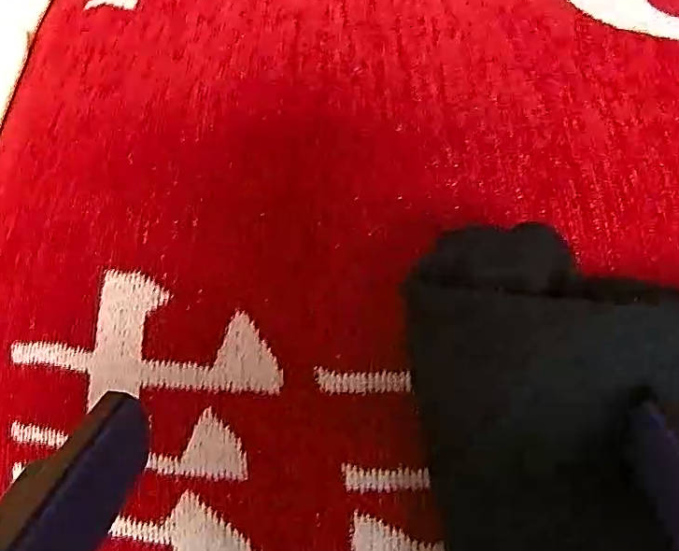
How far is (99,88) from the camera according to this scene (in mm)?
205

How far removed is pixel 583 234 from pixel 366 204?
66 millimetres

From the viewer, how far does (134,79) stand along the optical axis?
0.203 m

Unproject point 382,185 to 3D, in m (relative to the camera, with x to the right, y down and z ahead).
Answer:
(0.013, -0.027, 0.173)

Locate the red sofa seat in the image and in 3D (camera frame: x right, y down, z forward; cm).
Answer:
(381, 117), at (1.3, -5.2, 18.3)

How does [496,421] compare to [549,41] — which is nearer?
[496,421]

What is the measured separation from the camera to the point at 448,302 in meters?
0.130

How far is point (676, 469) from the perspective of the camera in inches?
3.46

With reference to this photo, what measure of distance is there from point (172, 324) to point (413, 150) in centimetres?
9.1

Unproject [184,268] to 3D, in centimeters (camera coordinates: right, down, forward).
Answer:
(-4.7, -0.2, 16.9)

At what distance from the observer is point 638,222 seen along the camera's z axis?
0.160 metres

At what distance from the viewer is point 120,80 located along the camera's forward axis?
0.672ft

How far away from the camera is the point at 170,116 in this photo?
7.61 inches

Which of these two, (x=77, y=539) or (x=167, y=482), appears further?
(x=167, y=482)

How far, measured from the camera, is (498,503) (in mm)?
120

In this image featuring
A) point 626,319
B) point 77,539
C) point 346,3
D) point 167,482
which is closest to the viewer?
point 77,539

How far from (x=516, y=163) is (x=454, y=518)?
108mm

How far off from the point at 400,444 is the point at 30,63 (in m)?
0.224
